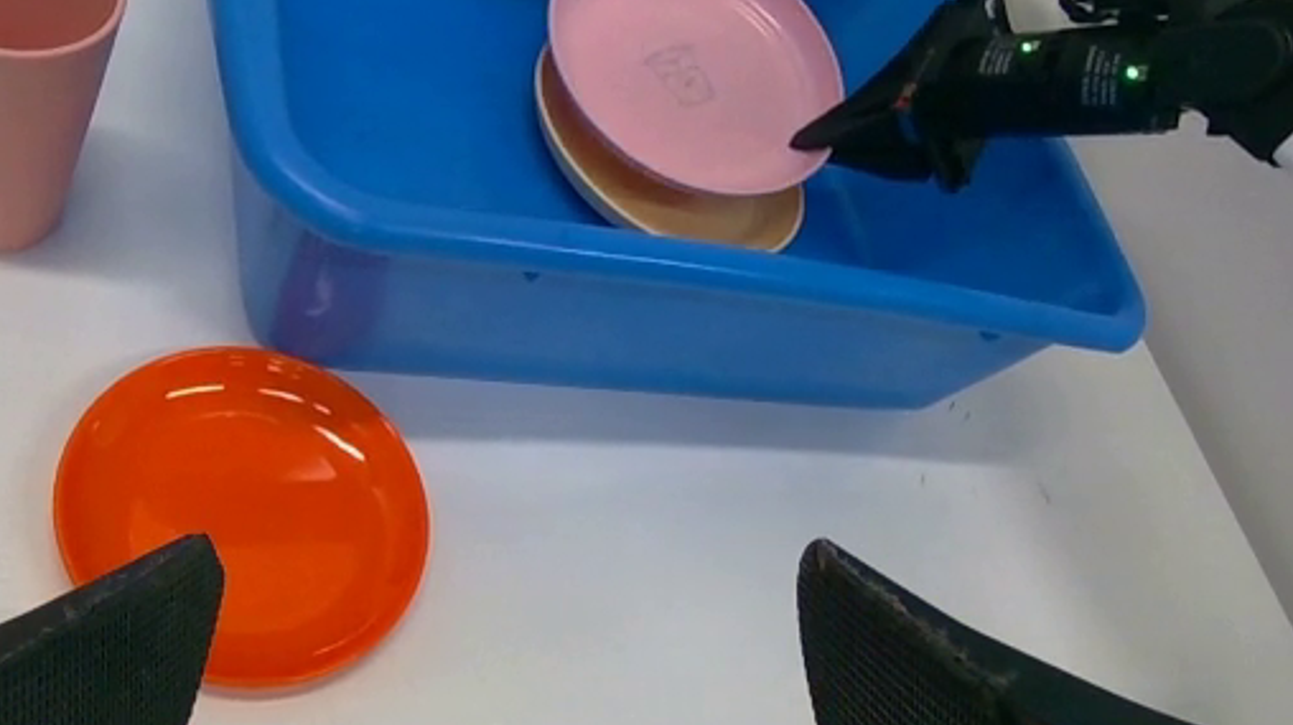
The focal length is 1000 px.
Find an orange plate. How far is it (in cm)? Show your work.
Pixel: (245, 446)
Opposite edges: (98, 399), (396, 621)
Span in the image = √((396 − 98)² + (621 − 399)²) = 372 px
Physical span ≈ 15.0 cm
Distance from the camera = focal length × physical span ÷ span in the image = 1000 × 15.0 ÷ 372 = 40.3 cm
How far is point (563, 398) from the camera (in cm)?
53.0
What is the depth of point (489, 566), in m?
0.462
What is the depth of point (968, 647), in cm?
9.9
